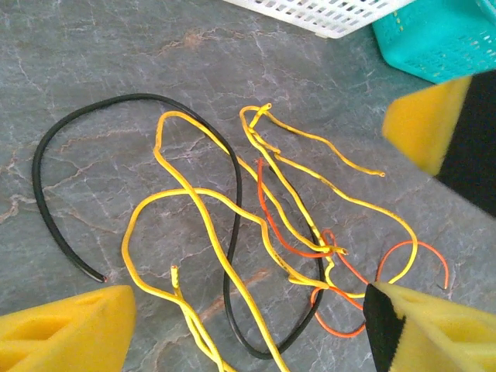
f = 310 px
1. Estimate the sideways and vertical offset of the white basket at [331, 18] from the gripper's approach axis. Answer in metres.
0.071m right / 0.089m up
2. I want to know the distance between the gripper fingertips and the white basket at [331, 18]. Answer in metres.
~0.259m
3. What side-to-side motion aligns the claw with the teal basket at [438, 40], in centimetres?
18.5cm right
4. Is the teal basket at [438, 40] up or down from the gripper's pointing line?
up
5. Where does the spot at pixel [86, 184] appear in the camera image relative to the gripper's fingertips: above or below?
above
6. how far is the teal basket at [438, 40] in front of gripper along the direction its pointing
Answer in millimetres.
~262mm
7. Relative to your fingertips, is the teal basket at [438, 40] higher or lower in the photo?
higher
